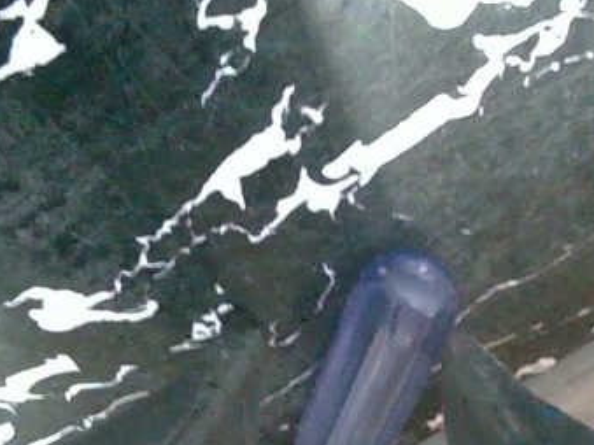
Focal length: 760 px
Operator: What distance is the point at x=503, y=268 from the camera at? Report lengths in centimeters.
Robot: Depth: 16.5cm.
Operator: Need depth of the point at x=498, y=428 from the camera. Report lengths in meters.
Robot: Roughly 0.091m.
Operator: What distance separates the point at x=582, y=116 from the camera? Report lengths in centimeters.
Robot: The depth is 14.0cm.
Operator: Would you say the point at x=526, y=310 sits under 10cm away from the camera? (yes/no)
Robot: no
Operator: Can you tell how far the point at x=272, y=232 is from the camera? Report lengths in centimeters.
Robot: That's 13.2cm.
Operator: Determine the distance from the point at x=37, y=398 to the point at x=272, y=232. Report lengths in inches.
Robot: 2.1in or so.
